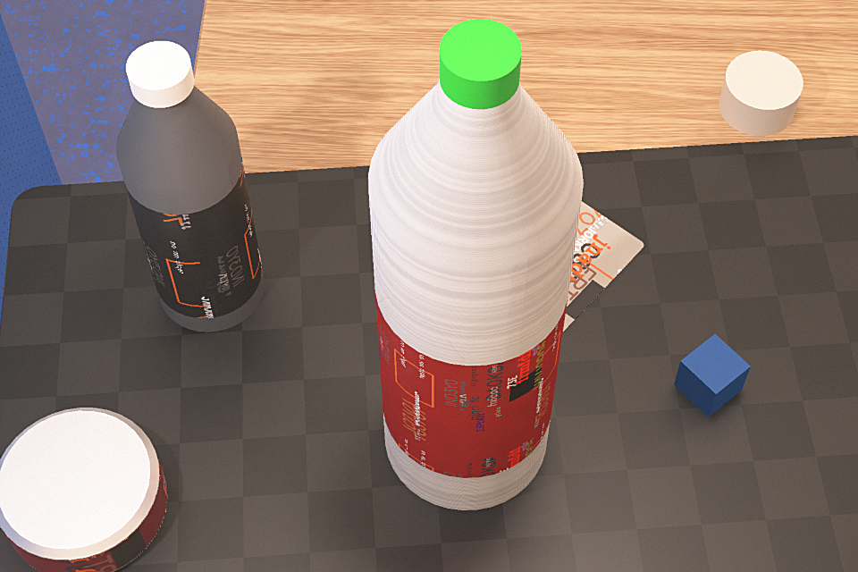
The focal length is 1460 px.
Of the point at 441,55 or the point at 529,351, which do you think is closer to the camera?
the point at 441,55

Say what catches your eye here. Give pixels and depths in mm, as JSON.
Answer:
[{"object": "can", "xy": [81, 492], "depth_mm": 739}, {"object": "cylinder", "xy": [761, 93], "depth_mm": 890}]

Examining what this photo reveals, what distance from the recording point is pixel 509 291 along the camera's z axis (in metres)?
0.593

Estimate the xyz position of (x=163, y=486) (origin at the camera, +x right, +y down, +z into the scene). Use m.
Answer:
(-0.138, 0.104, 0.758)

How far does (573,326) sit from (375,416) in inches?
4.91

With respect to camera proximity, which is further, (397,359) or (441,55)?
(397,359)

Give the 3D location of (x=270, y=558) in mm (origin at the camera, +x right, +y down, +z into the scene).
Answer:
(-82, 141, 757)

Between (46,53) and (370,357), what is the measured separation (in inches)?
56.46

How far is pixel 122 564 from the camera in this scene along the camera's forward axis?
74.8 centimetres

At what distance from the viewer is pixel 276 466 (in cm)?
78.5

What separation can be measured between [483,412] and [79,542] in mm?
215

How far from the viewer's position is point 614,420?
799 mm

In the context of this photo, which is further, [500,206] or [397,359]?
[397,359]

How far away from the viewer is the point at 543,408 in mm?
715

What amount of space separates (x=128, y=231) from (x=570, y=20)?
0.319 meters

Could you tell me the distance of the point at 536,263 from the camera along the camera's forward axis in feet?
1.917

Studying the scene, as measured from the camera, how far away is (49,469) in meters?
0.746

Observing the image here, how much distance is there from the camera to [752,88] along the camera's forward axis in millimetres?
893
